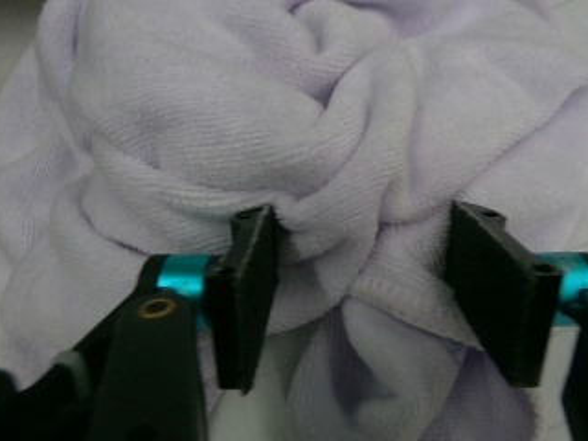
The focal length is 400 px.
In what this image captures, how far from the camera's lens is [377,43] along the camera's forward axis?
0.137 m

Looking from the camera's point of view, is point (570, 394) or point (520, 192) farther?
point (520, 192)

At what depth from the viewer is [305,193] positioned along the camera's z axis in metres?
0.099

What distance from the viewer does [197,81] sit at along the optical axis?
10.2cm

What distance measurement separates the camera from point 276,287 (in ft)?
0.320

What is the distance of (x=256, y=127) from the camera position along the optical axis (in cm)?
9.8

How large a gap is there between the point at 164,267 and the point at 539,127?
10.6cm

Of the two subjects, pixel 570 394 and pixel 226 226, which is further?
pixel 226 226

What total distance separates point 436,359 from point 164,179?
7.8 centimetres

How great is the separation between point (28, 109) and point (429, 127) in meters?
0.165

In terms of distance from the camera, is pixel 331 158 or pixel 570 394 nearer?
pixel 570 394

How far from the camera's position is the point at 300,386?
11.1 centimetres

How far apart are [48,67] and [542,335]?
186 mm

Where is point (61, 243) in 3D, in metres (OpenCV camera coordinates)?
(-0.067, 0.007, 0.120)

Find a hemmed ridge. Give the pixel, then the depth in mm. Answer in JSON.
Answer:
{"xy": [392, 298], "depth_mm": 92}

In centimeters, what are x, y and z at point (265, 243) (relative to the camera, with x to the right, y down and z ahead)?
(-0.6, 0.5, 8.8)

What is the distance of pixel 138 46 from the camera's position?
0.110 m

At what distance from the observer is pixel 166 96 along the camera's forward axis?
101 millimetres
